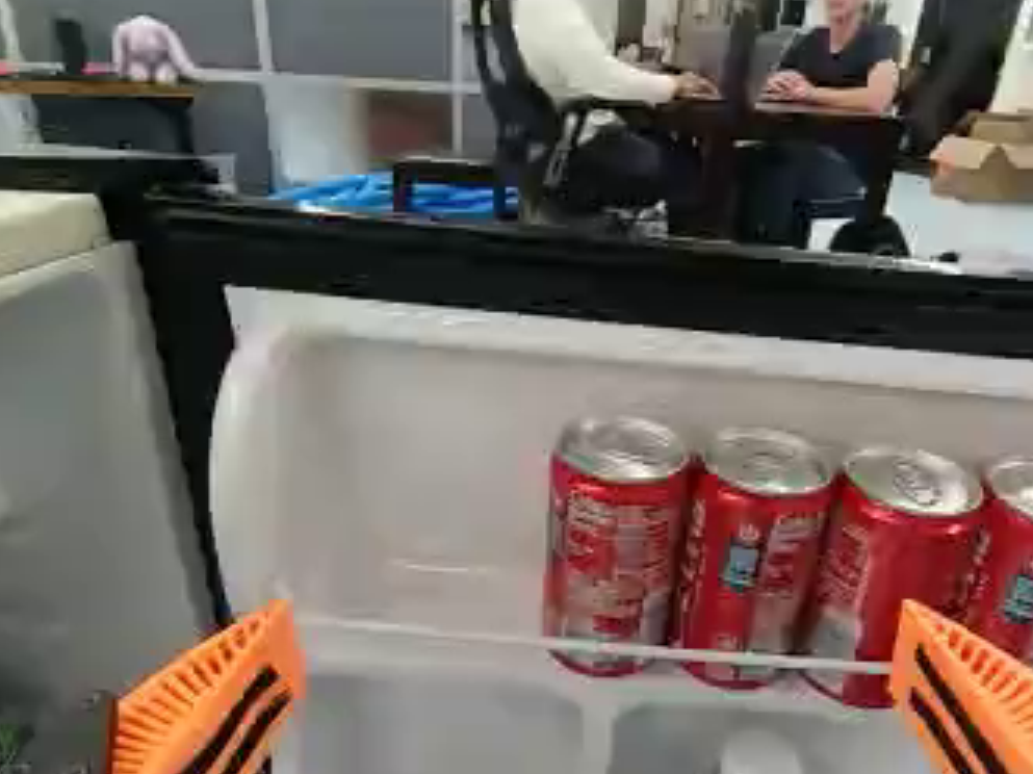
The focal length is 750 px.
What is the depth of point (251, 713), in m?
0.154
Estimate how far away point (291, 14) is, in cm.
303.7
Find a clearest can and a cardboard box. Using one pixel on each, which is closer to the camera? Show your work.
Clearest can: at (619, 472), depth ≈ 28.4 cm
Cardboard box: at (1000, 157), depth ≈ 586.0 cm
Compare the depths: 28.4 < 586.0
Closer: clearest can
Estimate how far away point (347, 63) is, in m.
3.232
